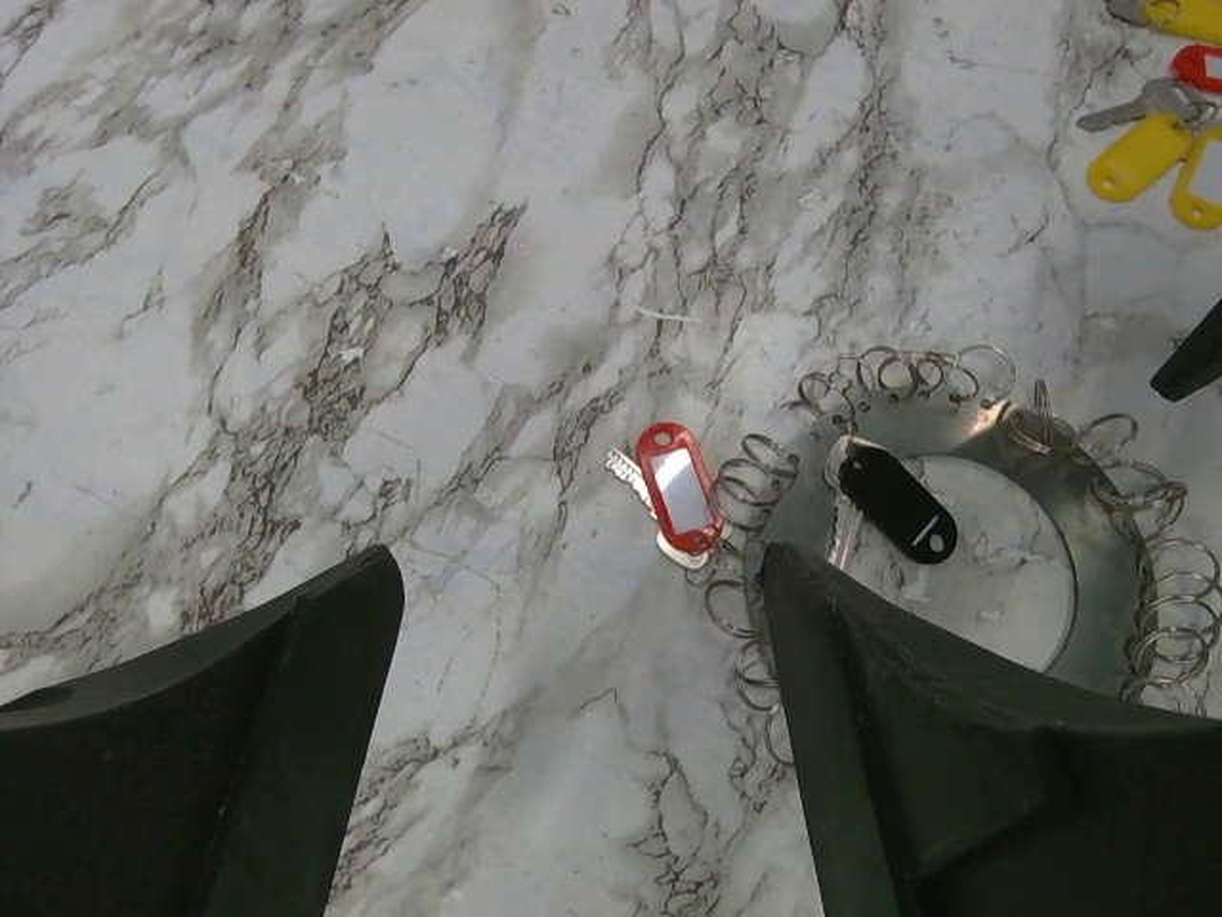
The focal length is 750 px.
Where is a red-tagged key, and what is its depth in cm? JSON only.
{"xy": [669, 453], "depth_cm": 27.1}
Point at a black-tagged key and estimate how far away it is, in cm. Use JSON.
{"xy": [875, 482], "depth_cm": 26.0}
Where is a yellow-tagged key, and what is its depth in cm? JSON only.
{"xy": [1156, 144], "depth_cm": 30.5}
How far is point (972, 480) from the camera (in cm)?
26.7
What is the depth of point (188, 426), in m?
0.278
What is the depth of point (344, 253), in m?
0.299
